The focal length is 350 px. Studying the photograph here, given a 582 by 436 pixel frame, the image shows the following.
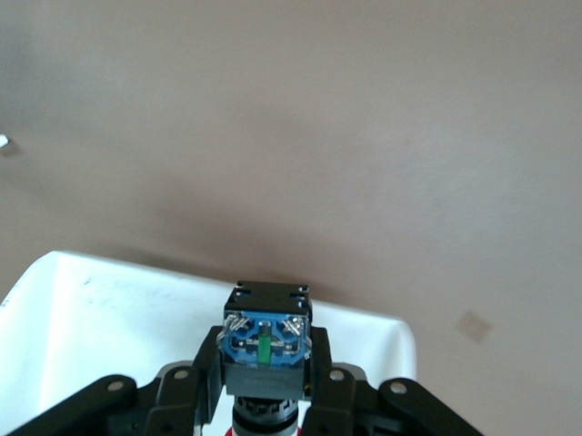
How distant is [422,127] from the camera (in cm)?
35.5

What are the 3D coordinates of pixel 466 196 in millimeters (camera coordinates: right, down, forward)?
(174, -23, 352)

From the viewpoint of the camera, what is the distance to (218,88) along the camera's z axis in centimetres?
38.1

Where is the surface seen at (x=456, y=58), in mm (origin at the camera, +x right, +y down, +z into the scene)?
(163, -161, 348)

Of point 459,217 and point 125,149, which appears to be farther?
point 125,149

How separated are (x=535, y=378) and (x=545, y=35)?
0.34m

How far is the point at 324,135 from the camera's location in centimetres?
36.8

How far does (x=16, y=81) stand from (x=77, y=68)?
0.08 metres

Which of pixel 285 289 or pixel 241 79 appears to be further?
pixel 241 79

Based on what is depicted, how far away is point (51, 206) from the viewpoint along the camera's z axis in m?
0.41

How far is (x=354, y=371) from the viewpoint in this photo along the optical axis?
0.13m

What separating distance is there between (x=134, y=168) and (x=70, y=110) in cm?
10.5

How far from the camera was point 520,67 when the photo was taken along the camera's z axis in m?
0.34

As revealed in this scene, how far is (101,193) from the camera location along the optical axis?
0.40 m

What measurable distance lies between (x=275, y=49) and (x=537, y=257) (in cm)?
34.1

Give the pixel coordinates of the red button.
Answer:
(229, 432)

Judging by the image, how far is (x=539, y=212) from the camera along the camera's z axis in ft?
1.12

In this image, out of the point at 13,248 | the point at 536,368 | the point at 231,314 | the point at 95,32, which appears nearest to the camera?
the point at 231,314
